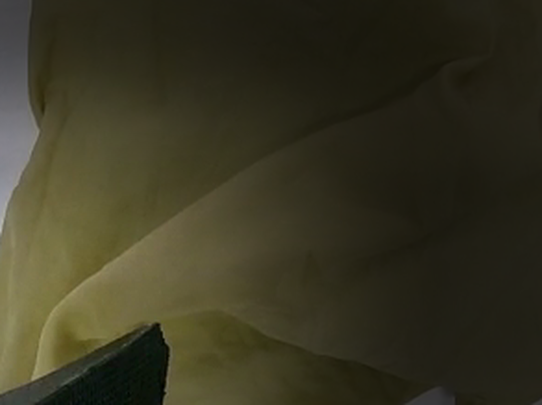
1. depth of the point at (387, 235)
0.216 m
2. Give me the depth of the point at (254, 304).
0.205 m
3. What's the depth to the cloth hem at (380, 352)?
0.221 m
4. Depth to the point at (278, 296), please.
0.206 m
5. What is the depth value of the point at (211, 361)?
0.247 m
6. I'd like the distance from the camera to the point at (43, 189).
0.215 m
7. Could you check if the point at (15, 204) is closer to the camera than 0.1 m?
no
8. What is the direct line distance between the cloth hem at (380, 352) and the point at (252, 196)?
0.063 m
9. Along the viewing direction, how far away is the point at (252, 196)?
0.205 m
